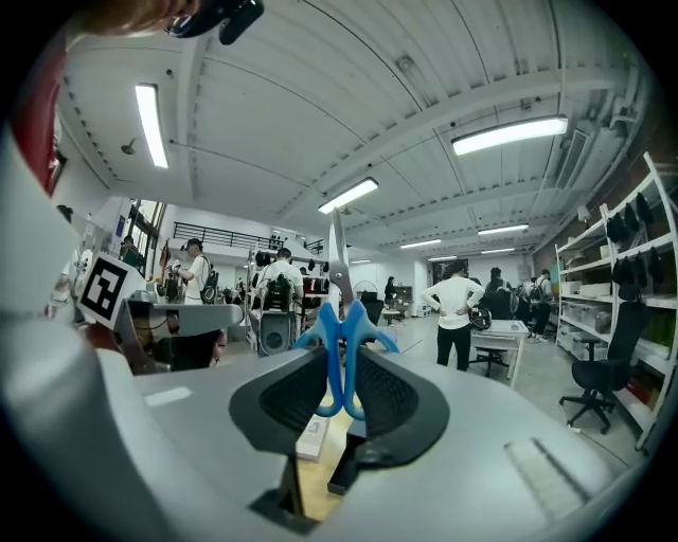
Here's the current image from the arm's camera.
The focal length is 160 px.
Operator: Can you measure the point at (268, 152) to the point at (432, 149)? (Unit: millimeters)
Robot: A string stretched from the point at (268, 152) to the point at (432, 149) would measure 2023mm.
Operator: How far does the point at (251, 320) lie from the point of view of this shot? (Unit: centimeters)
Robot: The point at (251, 320) sits 221.3cm from the camera.
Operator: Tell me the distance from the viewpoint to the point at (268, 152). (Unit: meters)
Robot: The point at (268, 152) has a depth from the camera of 1.659m.
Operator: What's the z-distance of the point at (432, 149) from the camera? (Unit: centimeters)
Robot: The distance from the camera to the point at (432, 149) is 150.0cm.
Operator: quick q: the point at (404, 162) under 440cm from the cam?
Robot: yep
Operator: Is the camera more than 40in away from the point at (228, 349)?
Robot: yep
